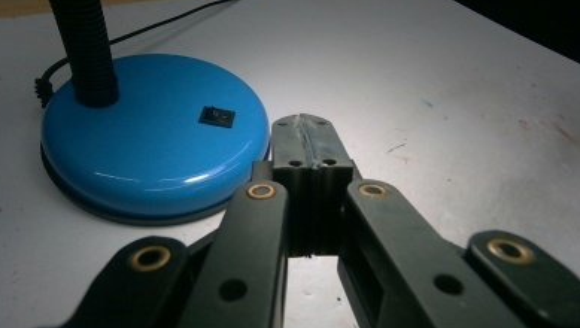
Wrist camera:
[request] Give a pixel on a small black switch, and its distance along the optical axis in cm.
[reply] [216, 117], 21cm
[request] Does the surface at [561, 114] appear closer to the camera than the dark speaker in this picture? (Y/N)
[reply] There isn't a dark speaker in this view.
